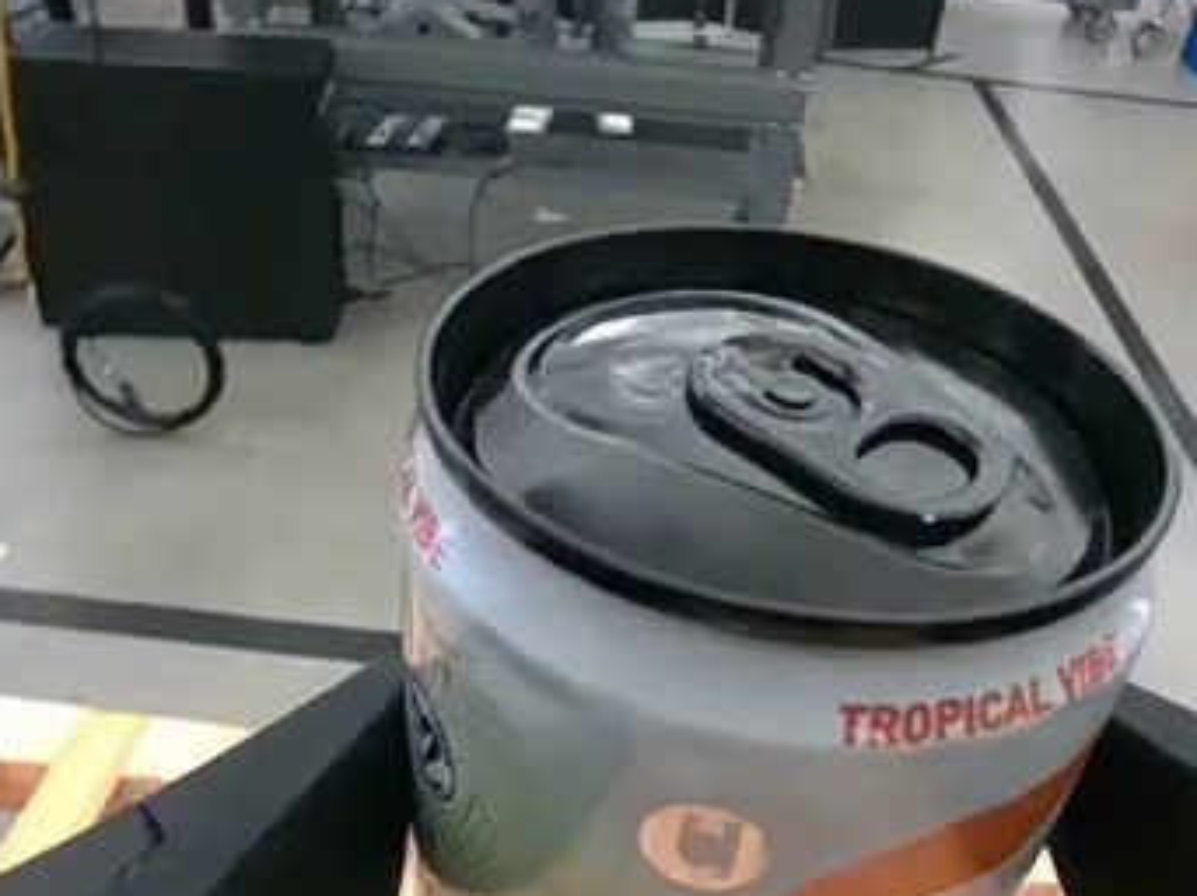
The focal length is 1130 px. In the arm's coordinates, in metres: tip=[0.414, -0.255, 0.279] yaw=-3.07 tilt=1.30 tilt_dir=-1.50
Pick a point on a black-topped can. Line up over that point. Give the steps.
Black-topped can: pixel (782, 743)
Where the gripper would land: (734, 701)
Error right in the picture ≈ -0.001 m
Error up in the picture ≈ -0.028 m
Picture right, in the arm's axes = (cos(yaw), sin(yaw)) = (cos(-3.07), sin(-3.07)) = (-0.997, -0.072)
Picture up, in the arm's axes = (-sin(yaw), cos(yaw)) = (0.072, -0.997)
Move = error right × picture right + error up × picture up = -0.001 × (-0.997, -0.072) + (-0.028) × (0.072, -0.997) = (-0.001, 0.028) m
Goal = tip + move = (0.414, -0.255) + (-0.001, 0.028) = (0.413, -0.227) m
Distance to move = √((-0.001)² + 0.028²) = 0.028 m
Lined up before moving (within 0.02 m)? 0.028 ≥ 0.02, so no
